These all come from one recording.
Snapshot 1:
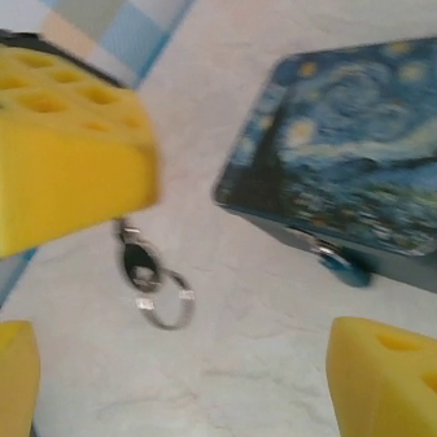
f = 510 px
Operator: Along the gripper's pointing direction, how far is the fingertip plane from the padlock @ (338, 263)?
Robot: Around 185mm forward.
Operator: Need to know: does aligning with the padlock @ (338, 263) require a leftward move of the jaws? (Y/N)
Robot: N
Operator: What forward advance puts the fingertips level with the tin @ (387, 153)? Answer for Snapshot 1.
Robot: About 176mm, forward only.
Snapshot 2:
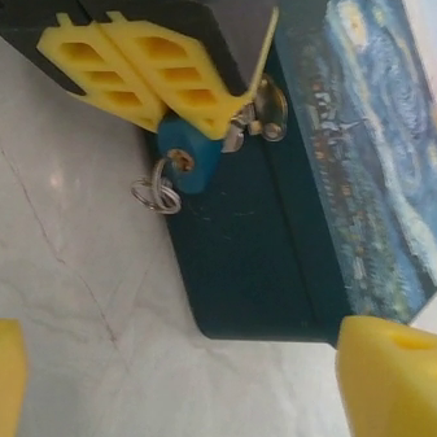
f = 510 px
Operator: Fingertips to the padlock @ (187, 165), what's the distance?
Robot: 58mm away.
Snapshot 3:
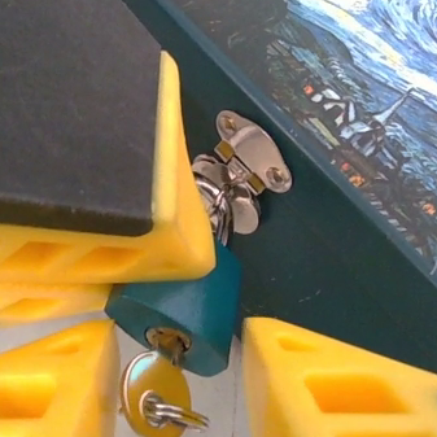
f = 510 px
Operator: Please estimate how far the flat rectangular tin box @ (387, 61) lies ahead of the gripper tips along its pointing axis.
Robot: About 66mm along the axis.
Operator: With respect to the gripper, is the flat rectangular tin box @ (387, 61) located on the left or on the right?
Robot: It's right for the flat rectangular tin box @ (387, 61).
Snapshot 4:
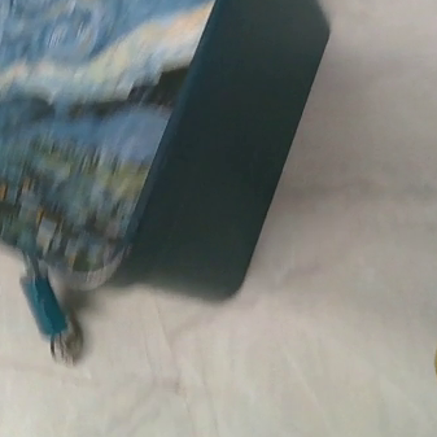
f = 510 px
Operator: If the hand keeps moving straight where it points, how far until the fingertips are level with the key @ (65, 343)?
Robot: Approx. 91mm.
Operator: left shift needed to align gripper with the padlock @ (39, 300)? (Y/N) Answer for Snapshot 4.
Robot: Y
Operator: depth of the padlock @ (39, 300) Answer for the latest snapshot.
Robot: Around 205mm.
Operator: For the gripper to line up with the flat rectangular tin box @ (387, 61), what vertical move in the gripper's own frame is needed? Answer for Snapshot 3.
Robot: Target offset 34mm up.
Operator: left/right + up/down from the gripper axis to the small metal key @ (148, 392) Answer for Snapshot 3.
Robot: Correction is 6mm left and 4mm down.
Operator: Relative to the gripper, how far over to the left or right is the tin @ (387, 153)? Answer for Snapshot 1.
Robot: Best guess: 112mm right.
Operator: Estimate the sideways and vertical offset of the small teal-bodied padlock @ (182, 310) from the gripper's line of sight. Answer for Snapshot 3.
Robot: Correction is 0mm right and 10mm up.
